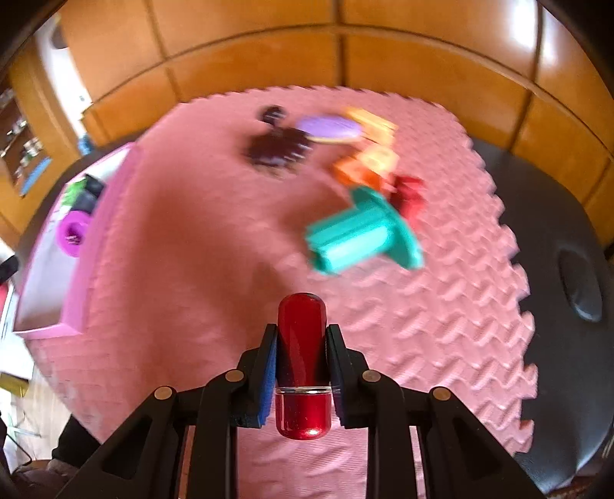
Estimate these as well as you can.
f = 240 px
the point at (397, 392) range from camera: 0.07 meters.
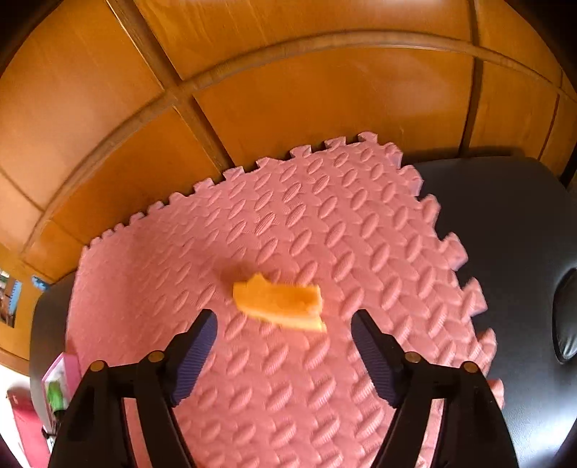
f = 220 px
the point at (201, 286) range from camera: 0.20 meters.
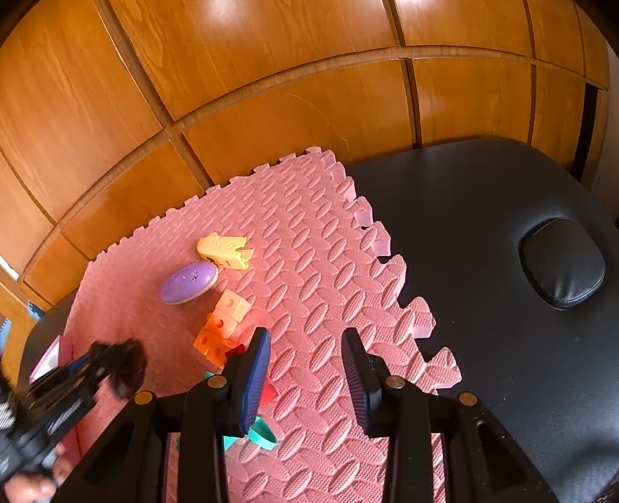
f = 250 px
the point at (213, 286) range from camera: 0.25 meters.
